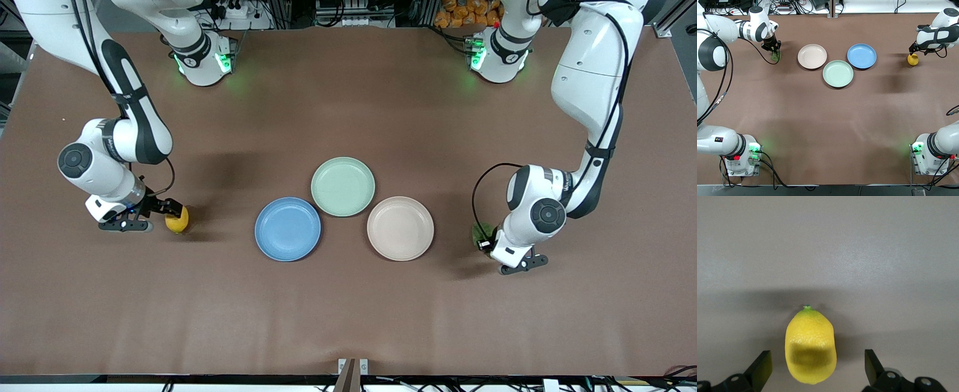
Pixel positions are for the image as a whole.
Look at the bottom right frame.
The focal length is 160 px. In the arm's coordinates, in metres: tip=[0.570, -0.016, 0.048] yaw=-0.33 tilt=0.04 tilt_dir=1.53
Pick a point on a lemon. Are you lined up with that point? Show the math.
Lemon: at (810, 345)
Spot straight below the gripper: (818, 351)
Offset right in the picture ≈ -0.009 m
Offset up in the picture ≈ 0.007 m
Picture right, in the arm's axes = (cos(yaw), sin(yaw)) = (cos(-0.33), sin(-0.33)) = (0.946, -0.324)
Picture up, in the arm's axes = (-sin(yaw), cos(yaw)) = (0.324, 0.946)
Move = offset right × picture right + offset up × picture up = -0.009 × (0.946, -0.324) + 0.007 × (0.324, 0.946) = (-0.006, 0.010) m
New position = tip + move = (0.570, -0.016) + (-0.006, 0.010) = (0.564, -0.006) m
Length of the move = √((-0.006)² + 0.010²) = 0.012 m
Lined up (within 0.02 m)? 0.012 < 0.02, so yes
